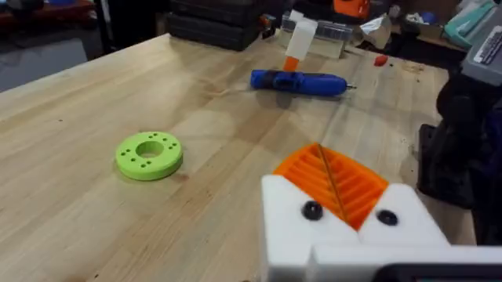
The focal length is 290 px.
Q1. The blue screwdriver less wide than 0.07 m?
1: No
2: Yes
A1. 2

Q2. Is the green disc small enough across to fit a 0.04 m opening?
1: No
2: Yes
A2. 1

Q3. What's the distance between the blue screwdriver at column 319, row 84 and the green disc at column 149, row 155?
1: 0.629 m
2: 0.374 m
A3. 2

